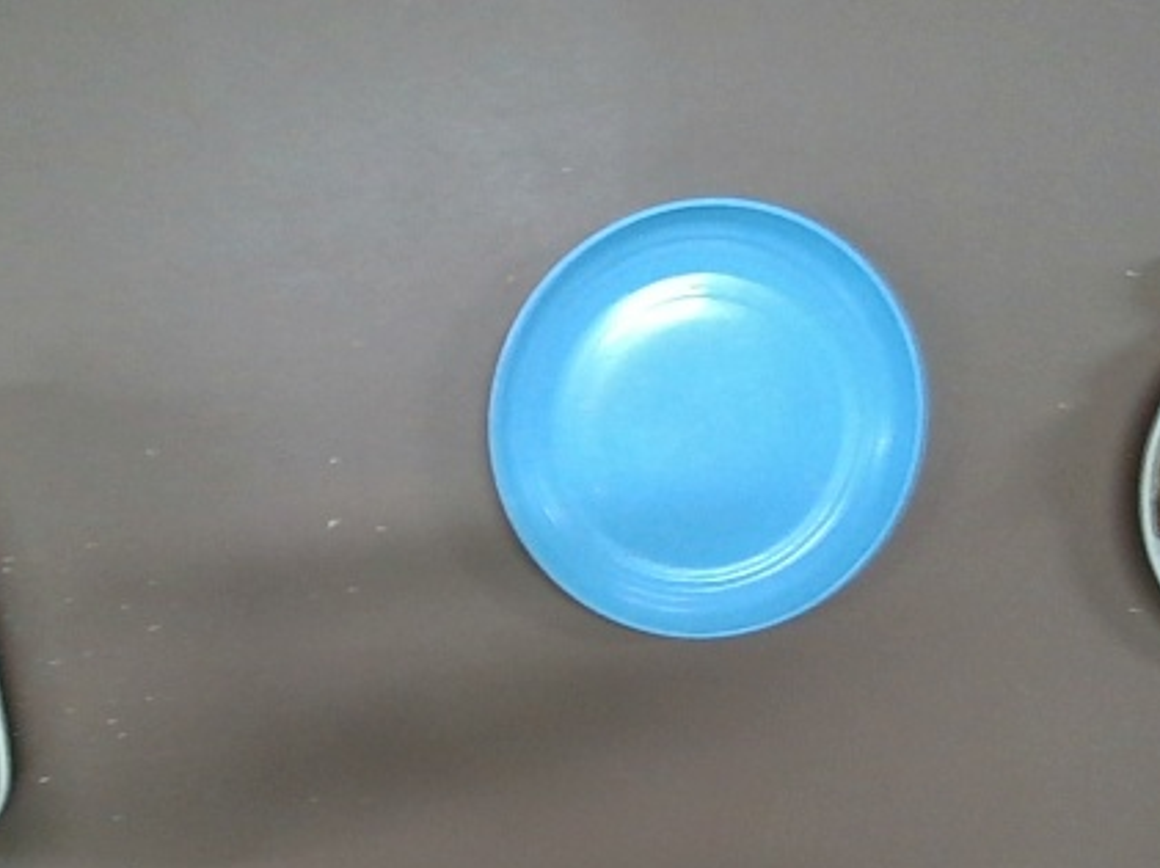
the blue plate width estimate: 198 millimetres
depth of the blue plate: 498 millimetres
